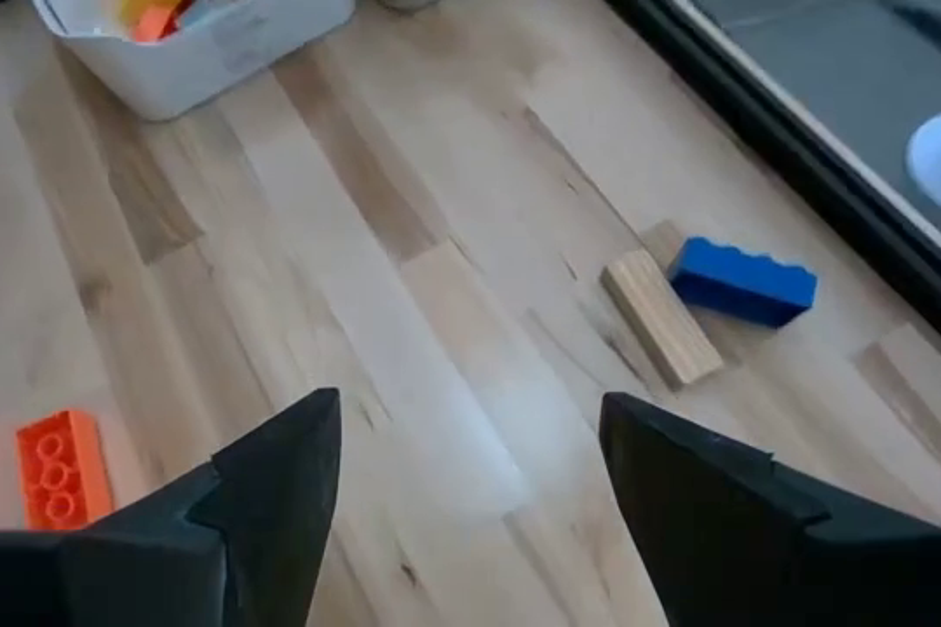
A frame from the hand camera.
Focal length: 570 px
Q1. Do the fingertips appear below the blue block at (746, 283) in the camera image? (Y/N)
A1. Y

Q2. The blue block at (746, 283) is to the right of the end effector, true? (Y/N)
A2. Y

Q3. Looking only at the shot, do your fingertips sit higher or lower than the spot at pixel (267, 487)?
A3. higher

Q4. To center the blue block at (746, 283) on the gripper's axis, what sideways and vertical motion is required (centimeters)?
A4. 15.1 centimeters right, 2.6 centimeters down

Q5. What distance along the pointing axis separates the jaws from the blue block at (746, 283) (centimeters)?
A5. 17.3 centimeters

